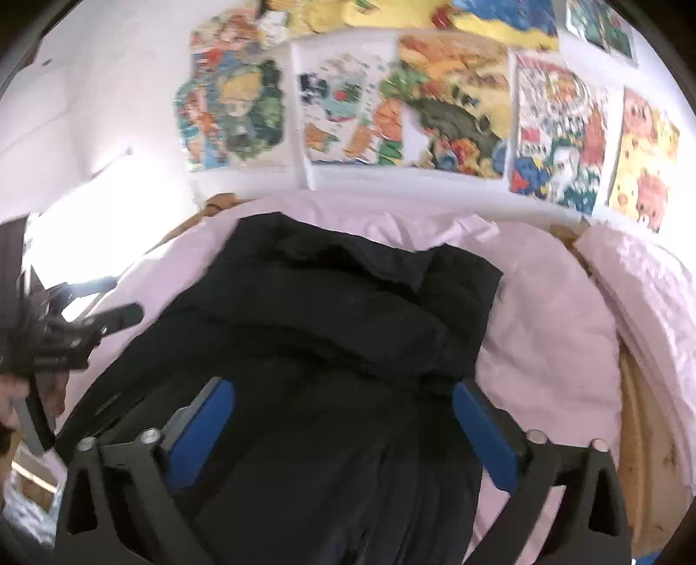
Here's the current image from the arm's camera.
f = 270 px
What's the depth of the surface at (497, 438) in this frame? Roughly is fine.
7 centimeters
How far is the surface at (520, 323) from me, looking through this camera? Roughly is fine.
33 centimeters
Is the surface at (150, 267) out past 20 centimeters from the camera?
yes
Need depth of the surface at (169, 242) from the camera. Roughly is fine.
53 centimeters
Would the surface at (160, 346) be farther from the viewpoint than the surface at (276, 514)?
yes
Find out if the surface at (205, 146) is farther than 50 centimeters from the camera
yes
